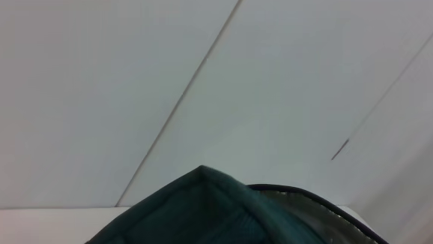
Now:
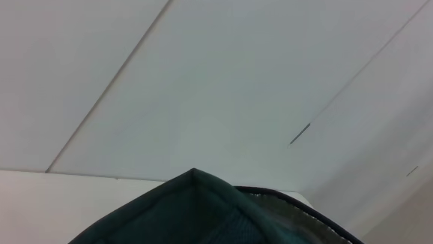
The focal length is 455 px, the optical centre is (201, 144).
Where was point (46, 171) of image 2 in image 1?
[116, 205]
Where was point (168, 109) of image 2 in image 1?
[215, 141]
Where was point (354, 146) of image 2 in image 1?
[397, 156]
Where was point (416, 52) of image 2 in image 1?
out of view
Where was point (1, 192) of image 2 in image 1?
[81, 226]
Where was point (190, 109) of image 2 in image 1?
[234, 138]
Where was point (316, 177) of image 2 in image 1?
[362, 189]
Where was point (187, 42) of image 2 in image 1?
[226, 82]
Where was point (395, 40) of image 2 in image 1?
[421, 54]
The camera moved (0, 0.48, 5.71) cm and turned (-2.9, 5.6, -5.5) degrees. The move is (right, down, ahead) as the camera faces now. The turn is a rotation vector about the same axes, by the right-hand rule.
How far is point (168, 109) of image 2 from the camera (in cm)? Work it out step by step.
In image 1: (215, 141)
Lens distortion: small
With the camera's turn undone = (215, 141) rotated by (2.9, -5.6, 5.5) degrees = (172, 117)
Shift in y = 117 - 109 = 8 px, too small to triangulate
Depth: about 46.7 cm
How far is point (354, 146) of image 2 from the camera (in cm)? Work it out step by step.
In image 1: (397, 156)
Lens distortion: small
With the camera's turn undone = (397, 156) rotated by (2.9, -5.6, 5.5) degrees = (345, 149)
Shift in x = 345 - 354 = -9 px, too small to triangulate
Depth: about 86.7 cm
